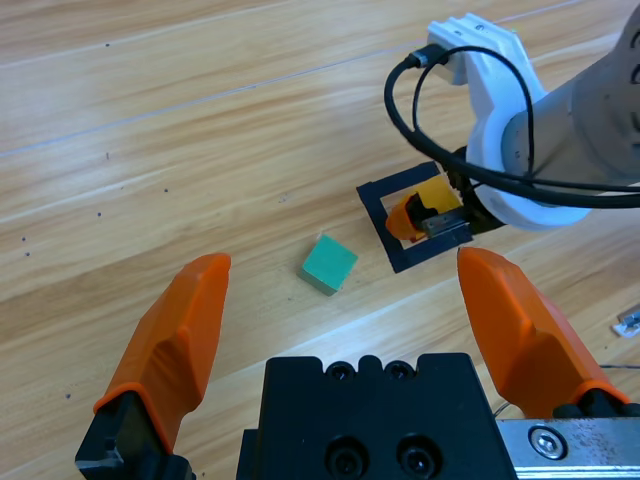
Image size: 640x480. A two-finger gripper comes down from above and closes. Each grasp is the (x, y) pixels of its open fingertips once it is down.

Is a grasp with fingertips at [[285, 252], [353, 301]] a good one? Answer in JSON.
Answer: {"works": true}

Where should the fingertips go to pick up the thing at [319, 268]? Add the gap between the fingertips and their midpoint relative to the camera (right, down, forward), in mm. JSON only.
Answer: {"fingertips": [[299, 251], [351, 285]], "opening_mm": 62, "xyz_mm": [6, 26, 393]}

